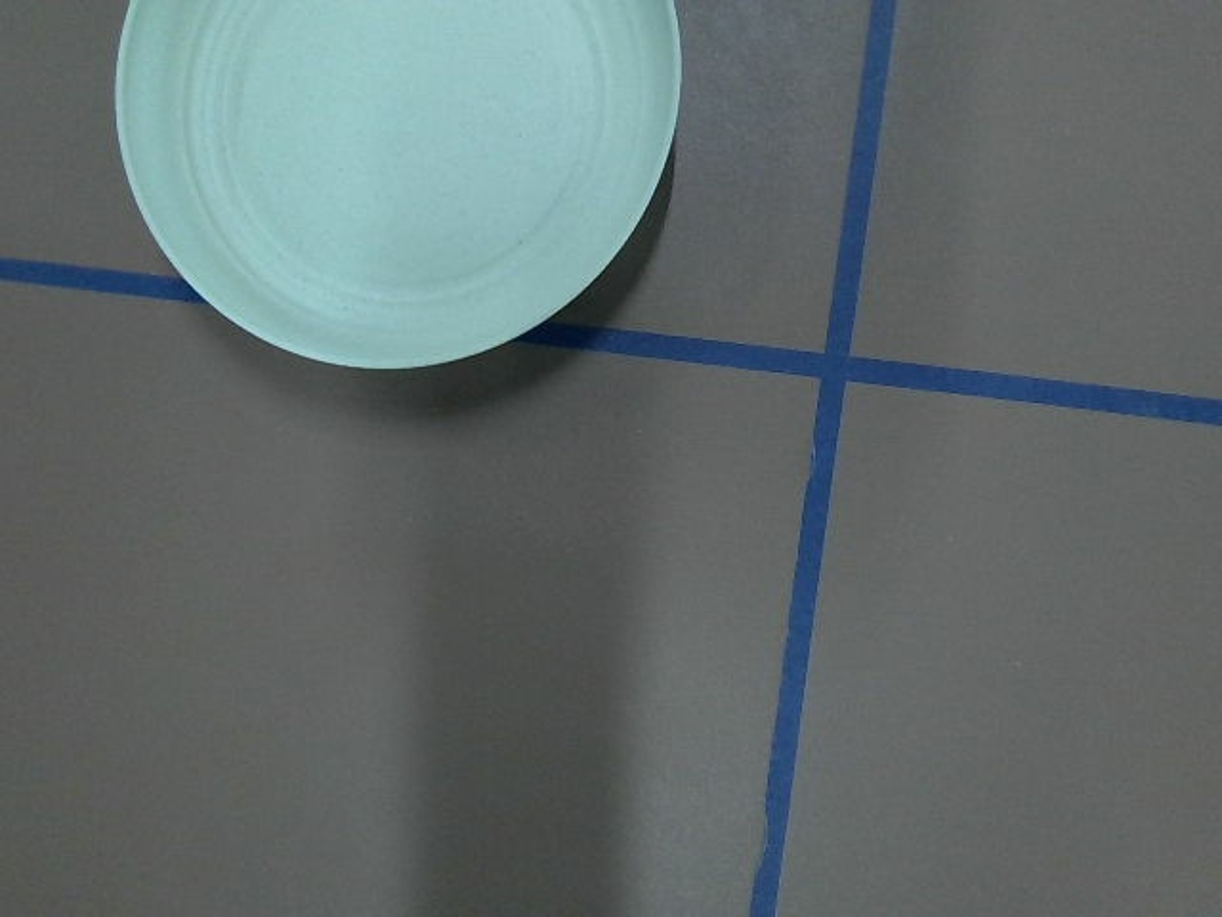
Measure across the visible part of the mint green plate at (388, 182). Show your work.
True size ~ 21.2 cm
Edges: (132, 183), (655, 183)
Size in the image = 655 - 132 = 523 px
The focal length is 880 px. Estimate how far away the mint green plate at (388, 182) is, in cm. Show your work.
Depth = focal length * true size / size in the image = 880 * 21.2 / 523 = 35.7 cm
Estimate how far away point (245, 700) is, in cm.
38.1
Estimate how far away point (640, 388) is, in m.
0.366
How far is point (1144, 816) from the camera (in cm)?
34.7
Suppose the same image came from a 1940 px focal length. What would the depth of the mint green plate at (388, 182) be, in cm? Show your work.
Depth = focal length * true size / size in the image = 1940 * 21.2 / 523 = 78.6 cm
